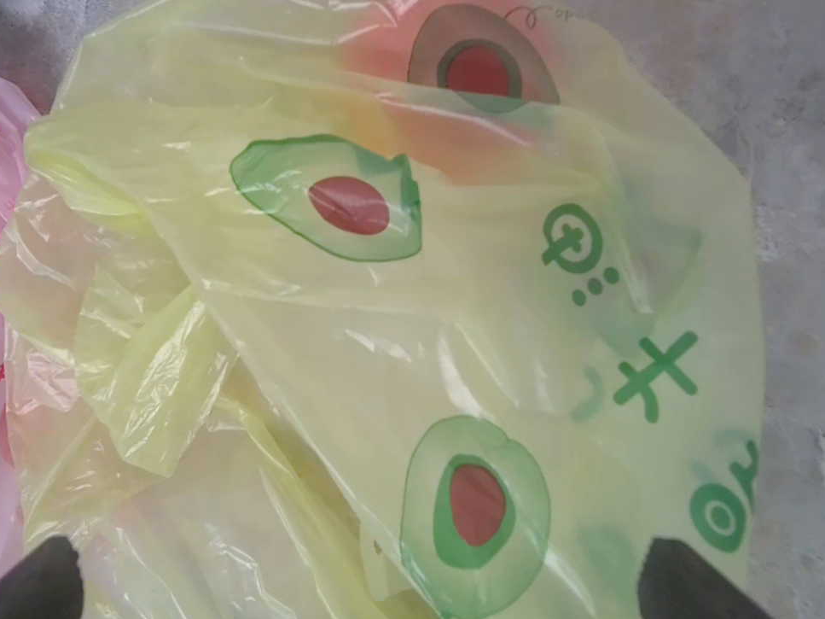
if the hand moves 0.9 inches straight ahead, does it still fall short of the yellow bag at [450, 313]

yes

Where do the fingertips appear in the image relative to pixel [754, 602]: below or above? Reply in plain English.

In the image, the fingertips are above pixel [754, 602].

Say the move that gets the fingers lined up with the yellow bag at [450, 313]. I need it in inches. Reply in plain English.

0.8 inches to the right and 0.5 inches up should do it.

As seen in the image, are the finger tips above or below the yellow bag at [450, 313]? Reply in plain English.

In the image, the finger tips are below the yellow bag at [450, 313].

